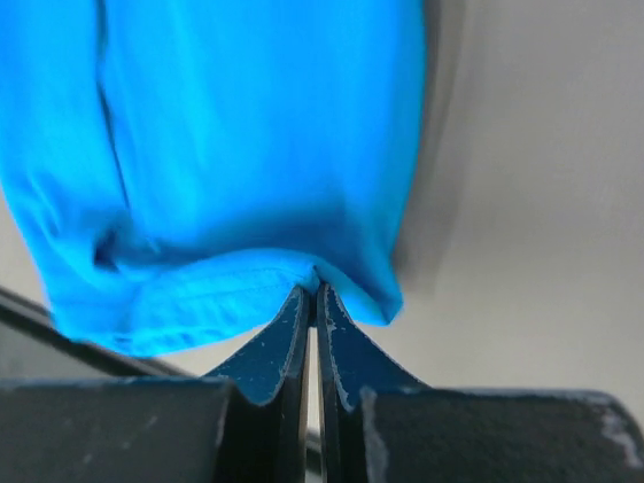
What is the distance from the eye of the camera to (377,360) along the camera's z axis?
0.282 ft

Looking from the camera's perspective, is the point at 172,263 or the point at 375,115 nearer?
the point at 375,115

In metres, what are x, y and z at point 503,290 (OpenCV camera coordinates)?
(0.072, 0.020, 0.177)

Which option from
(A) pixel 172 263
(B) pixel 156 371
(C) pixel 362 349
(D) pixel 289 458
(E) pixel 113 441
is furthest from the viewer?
(B) pixel 156 371

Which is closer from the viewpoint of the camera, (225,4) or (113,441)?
(113,441)

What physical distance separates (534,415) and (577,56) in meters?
0.134

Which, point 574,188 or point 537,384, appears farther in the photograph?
point 537,384

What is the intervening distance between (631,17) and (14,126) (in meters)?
0.261

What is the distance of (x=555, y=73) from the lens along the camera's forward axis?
0.444ft

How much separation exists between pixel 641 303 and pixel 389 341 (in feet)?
0.333

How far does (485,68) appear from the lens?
0.142 m

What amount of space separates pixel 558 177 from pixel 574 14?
5.0 cm

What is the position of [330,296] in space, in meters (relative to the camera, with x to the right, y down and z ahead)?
(0.002, 0.016, 0.129)

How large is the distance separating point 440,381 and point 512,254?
0.080 metres

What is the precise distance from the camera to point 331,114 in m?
0.160

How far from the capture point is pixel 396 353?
0.703 ft

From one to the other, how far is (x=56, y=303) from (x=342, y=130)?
0.649 ft

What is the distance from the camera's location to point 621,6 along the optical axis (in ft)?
0.399

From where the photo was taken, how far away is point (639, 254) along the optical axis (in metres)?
0.151

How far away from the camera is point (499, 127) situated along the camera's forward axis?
0.149 meters

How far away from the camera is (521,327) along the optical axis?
0.598ft

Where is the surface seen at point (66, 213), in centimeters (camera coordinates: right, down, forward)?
(-13.3, -1.4, 23.2)

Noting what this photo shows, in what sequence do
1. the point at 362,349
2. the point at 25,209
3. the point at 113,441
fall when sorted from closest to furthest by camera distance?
1. the point at 113,441
2. the point at 362,349
3. the point at 25,209
